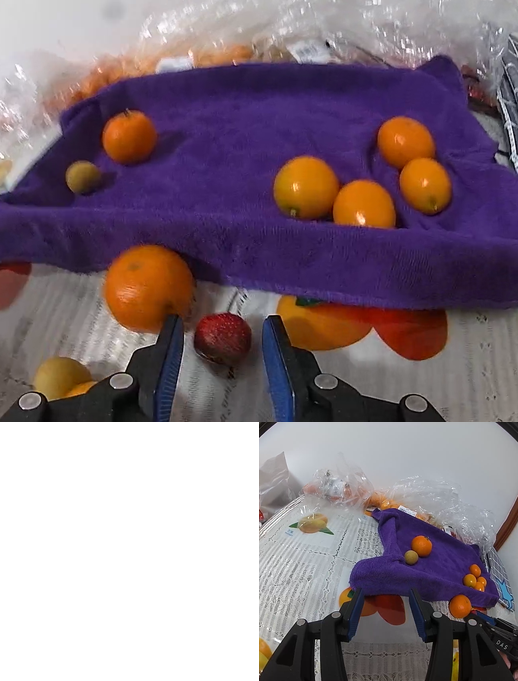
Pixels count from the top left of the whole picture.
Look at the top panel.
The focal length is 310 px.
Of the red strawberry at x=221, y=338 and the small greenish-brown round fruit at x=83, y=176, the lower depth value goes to the red strawberry.
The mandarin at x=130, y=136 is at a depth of 0.204 metres.
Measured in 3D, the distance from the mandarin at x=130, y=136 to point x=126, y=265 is 0.120 metres.
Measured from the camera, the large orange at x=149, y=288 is 0.114 metres away.
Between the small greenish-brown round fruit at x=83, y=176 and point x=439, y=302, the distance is 0.234 metres.
